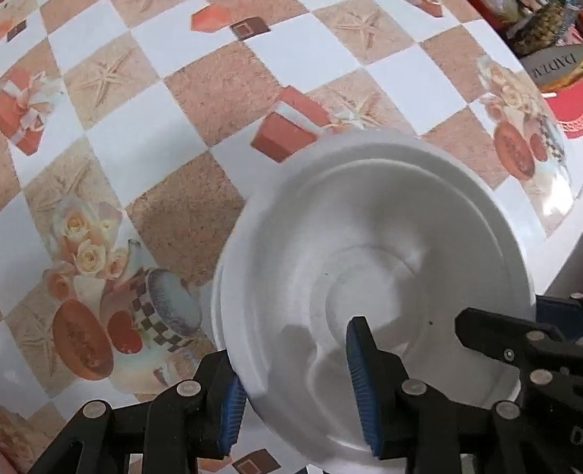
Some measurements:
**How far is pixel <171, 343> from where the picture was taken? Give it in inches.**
Roughly 6.7 inches

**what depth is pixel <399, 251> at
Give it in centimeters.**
Roughly 15.2 centimeters

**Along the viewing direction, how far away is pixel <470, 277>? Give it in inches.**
Roughly 5.5 inches

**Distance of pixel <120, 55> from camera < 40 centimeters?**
Yes

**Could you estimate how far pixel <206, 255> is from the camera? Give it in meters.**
Roughly 0.179 meters

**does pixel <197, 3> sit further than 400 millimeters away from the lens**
No

